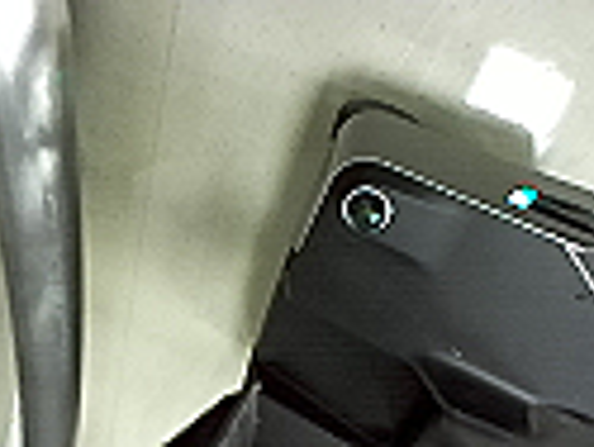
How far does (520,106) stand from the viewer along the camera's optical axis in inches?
24.46

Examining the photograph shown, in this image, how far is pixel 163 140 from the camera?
2.699ft

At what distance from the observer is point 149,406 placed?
4.114 feet

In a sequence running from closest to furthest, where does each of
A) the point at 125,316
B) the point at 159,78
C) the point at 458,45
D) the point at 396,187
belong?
the point at 396,187 < the point at 458,45 < the point at 159,78 < the point at 125,316

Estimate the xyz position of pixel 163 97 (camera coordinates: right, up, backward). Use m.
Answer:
(-0.236, 0.225, -0.784)

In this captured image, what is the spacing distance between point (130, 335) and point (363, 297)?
2.646 feet

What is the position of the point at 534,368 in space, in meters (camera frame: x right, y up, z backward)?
(0.265, -0.162, -0.462)

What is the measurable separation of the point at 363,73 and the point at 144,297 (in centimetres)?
71.7

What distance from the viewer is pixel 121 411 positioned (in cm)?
130.3

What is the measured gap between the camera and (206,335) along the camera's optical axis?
1044mm

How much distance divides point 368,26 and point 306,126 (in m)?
0.185

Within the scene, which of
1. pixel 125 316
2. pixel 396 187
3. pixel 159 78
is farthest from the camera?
pixel 125 316

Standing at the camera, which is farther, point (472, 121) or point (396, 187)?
point (472, 121)

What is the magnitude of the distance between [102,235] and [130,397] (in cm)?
54.6

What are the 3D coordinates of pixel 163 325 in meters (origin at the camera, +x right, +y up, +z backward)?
(-0.321, -0.249, -1.068)

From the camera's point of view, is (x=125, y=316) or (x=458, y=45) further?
(x=125, y=316)

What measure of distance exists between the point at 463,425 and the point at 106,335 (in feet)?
3.186

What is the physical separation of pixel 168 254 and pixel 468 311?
671 millimetres

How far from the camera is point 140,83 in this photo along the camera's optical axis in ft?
2.573

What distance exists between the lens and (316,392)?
686 mm

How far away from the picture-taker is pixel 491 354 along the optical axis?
47.7cm

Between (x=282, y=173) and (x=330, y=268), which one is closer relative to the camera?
(x=330, y=268)

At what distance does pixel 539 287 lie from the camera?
42.2cm
